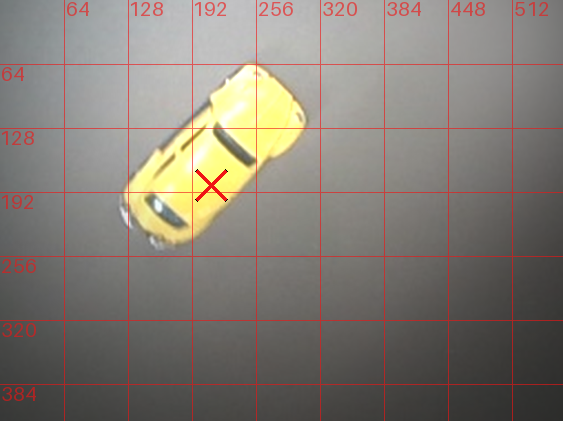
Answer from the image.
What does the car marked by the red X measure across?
The width across the car marked by the red X works out to 5 centimetres.
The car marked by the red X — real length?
From one end to the other, the car marked by the red X is roughly 11 centimetres.
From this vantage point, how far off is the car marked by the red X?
The car marked by the red X has a depth from the camera of 44 centimetres.
